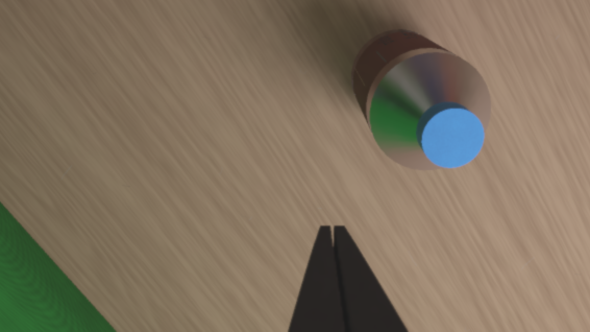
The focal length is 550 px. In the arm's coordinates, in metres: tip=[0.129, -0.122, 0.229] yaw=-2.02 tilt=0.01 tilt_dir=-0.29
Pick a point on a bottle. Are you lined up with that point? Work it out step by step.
Bottle: at (420, 100)
Going straight down, the gripper lands at: (308, 68)
Error right in the image ≈ 0.053 m
Error up in the image ≈ 0.007 m (measured parallel to the ground, though from here the point appears below the landing spot)
Image right, in the arm's axes = (cos(yaw), sin(yaw)) = (cos(-2.02), sin(-2.02)) = (-0.434, -0.901)
Image up, in the arm's axes = (-sin(yaw), cos(yaw)) = (0.901, -0.434)
Move = error right * image right + error up * image up = 0.053 * (-0.434, -0.901) + 0.007 * (0.901, -0.434) = (-0.017, -0.051) m
Goal = tip + move = (0.129, -0.122) + (-0.017, -0.051) = (0.112, -0.173) m
Distance to move = sqrt((-0.017)^2 + (-0.051)^2) = 0.054 m
Lined up (within 0.02 m)? 0.054 >= 0.02, so no
